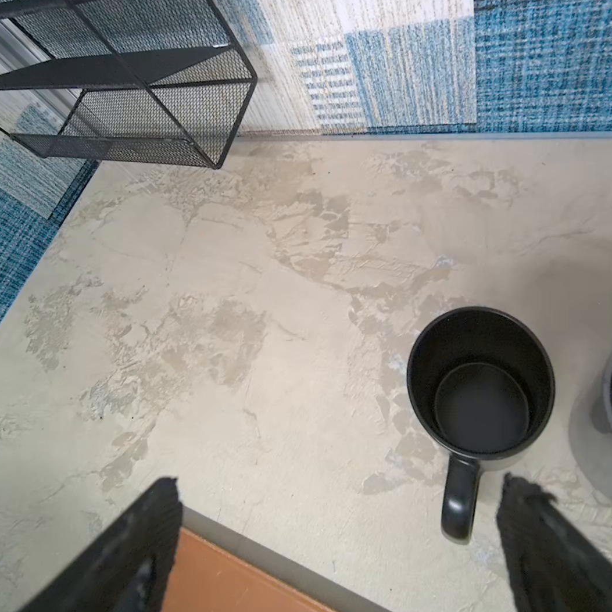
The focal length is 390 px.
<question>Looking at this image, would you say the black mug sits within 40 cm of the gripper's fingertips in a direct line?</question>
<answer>Yes</answer>
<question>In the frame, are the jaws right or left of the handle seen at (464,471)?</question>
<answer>Left</answer>
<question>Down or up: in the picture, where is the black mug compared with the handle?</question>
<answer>Up</answer>
